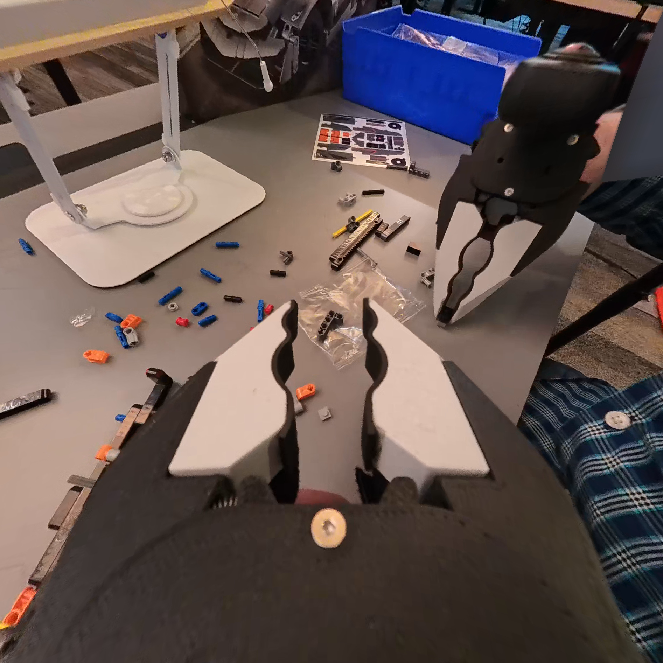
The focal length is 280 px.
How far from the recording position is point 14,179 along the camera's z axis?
349 millimetres

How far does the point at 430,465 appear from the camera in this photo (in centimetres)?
6.3

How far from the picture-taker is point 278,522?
5.0cm

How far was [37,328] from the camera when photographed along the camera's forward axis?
9.56 inches

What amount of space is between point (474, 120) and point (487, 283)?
14.95 inches

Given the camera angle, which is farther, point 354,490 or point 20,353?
point 20,353

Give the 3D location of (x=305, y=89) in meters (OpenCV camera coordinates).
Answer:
(-0.047, -0.453, 0.534)

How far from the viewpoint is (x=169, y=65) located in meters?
0.277

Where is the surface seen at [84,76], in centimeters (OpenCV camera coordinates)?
(-185.8, -191.6, 214.5)

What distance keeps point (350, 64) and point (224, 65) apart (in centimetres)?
21.7

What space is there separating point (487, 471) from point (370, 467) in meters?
0.151

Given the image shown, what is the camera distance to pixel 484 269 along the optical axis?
0.236 meters

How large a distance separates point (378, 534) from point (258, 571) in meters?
0.020

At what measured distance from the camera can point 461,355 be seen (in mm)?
258

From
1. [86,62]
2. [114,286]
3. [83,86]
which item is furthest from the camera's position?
[86,62]

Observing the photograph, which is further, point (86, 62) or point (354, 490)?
point (86, 62)

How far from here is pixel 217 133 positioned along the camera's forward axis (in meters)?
0.444

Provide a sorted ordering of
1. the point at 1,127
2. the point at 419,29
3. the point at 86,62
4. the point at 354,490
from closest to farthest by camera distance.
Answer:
the point at 354,490 < the point at 1,127 < the point at 419,29 < the point at 86,62

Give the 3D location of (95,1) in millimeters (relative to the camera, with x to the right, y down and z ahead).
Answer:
(-150, -210, 182)

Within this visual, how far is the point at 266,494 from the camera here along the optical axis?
0.057m

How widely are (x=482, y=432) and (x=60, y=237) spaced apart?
16.24 inches

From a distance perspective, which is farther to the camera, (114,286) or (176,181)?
(176,181)
